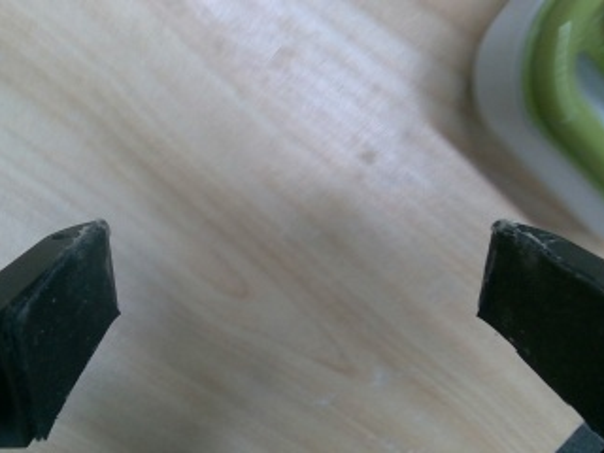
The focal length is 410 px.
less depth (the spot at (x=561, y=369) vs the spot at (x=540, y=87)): the spot at (x=561, y=369)
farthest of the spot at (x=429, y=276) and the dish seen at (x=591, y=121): the spot at (x=429, y=276)
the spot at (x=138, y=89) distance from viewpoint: 11 cm
